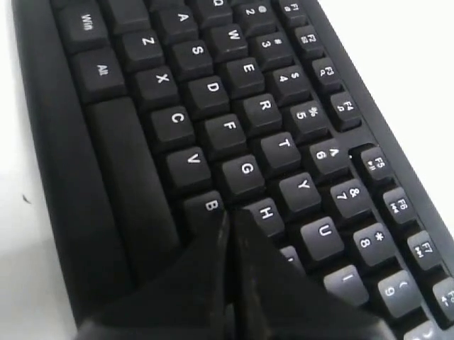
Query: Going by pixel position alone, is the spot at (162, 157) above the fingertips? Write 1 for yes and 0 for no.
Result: 1.
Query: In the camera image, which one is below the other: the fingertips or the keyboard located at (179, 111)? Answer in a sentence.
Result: In the camera image, the fingertips are below the keyboard located at (179, 111).
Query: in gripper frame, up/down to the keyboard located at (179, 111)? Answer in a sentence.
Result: Go 4.1 centimetres up.
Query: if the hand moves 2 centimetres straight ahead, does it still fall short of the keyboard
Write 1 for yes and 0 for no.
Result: 1
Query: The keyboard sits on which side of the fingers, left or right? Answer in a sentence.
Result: It's left for the keyboard.
